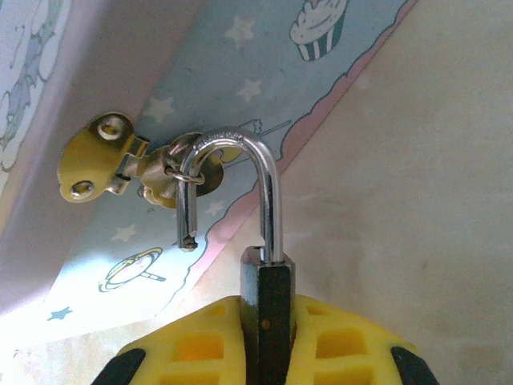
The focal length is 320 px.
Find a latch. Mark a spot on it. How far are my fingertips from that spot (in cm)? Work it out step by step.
Where the fingertips would meet: pixel (258, 315), depth ≈ 9.3 cm
Latch: pixel (104, 156), depth ≈ 6.6 cm
Forward = object depth - fingertip depth = 6.6 - 9.3 = -2.7 cm
Right of the fingertips ≈ -3.3 cm
Down from the fingertips ≈ -4.4 cm
Straight-line distance = sqrt(forward^2 + right^2 + down^2) = sqrt((-2.7)^2 + (-3.3)^2 + (-4.4)^2) = 6.1 cm
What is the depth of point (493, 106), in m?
0.078
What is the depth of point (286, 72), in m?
0.084
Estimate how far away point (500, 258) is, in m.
0.074
